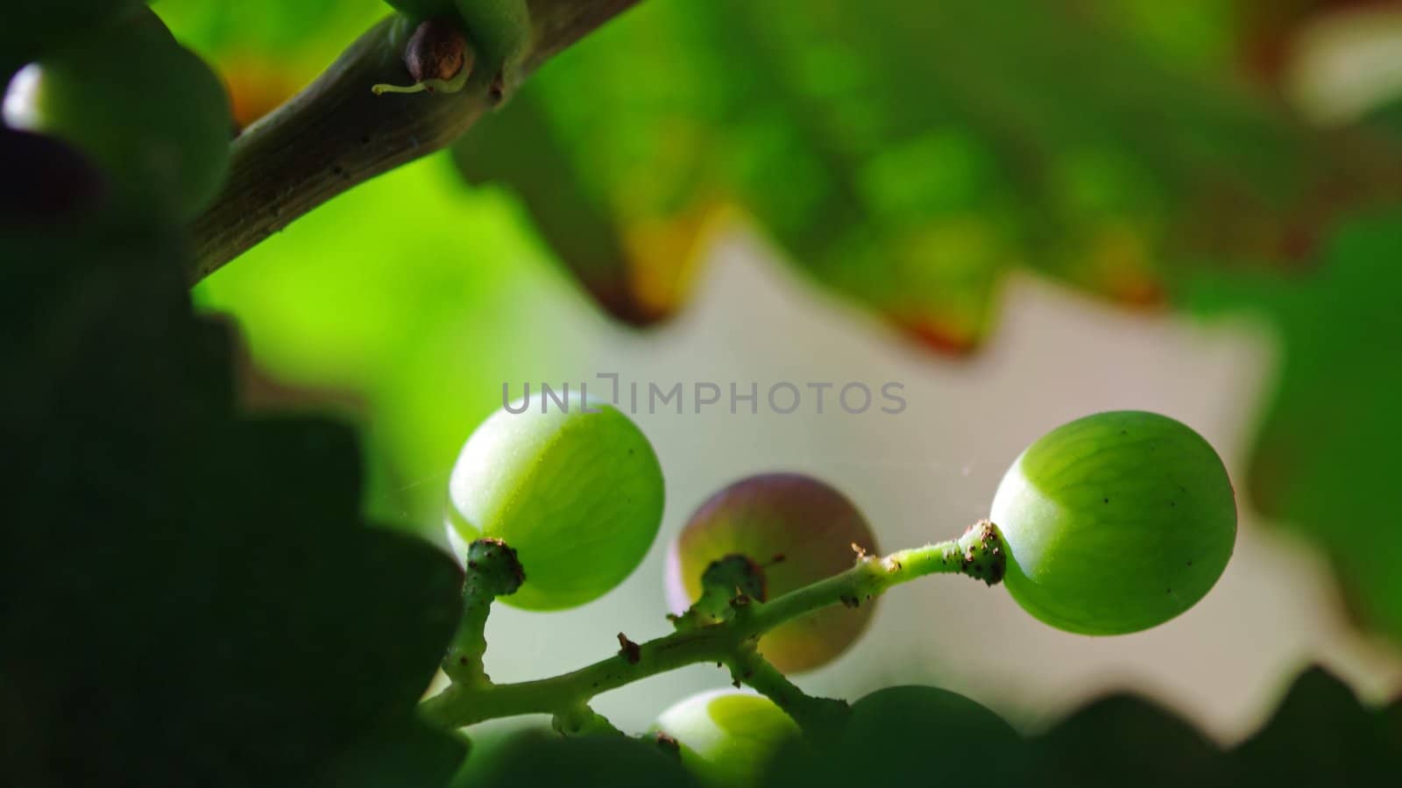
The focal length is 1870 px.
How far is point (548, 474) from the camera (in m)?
0.130
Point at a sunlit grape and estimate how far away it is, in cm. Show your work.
Position in the image: (1115, 523)
Endpoints: (1009, 563), (1230, 481)
Size in the image = √((1230 - 1009)² + (563 - 481)²) = 236 px
True size ≈ 1.5 cm
Distance = focal length · true size / size in the image = 1870 · 1.5 / 236 = 11.9 cm
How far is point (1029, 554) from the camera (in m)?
0.121
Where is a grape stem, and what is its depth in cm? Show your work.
Position in the image: (722, 642)
Endpoints: (432, 722), (1004, 554)
Size in the image = √((1004 - 432)² + (722 - 554)²) = 596 px
True size ≈ 3.8 cm
Distance = focal length · true size / size in the image = 1870 · 3.8 / 596 = 11.9 cm
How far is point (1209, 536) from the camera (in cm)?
11.7
